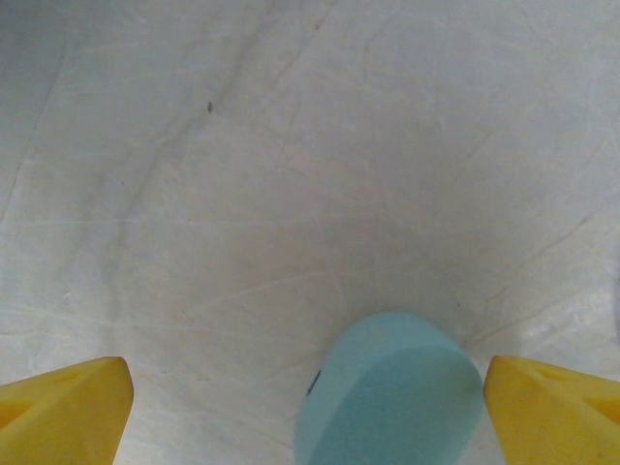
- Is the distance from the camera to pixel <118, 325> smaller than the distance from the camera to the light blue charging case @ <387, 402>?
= no
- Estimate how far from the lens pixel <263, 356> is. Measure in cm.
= 13.0
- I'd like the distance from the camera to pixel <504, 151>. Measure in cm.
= 10.3
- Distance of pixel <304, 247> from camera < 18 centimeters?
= yes
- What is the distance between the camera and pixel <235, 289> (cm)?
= 12.8
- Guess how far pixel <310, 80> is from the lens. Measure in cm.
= 11.0
